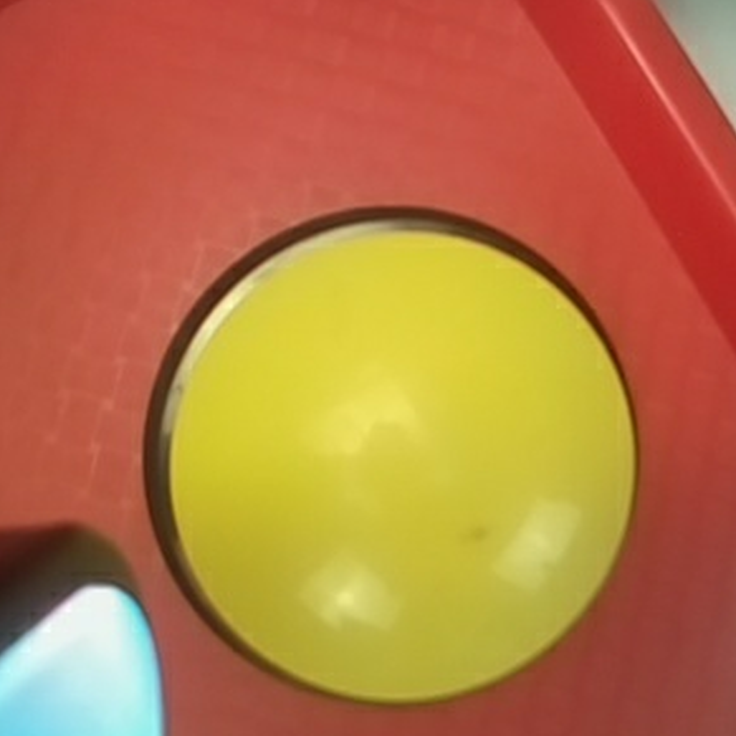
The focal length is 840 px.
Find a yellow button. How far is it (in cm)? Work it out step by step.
Location: (395, 481)
Edges: (191, 344), (604, 580)
Span in the image = √((604 - 191)² + (580 - 344)²) = 476 px
Real span ≈ 7.1 cm
Depth = focal length × real span / span in the image = 840 × 7.1 / 476 = 12.5 cm
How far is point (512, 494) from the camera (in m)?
0.124
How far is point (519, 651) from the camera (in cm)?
12.2
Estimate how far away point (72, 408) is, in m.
0.150
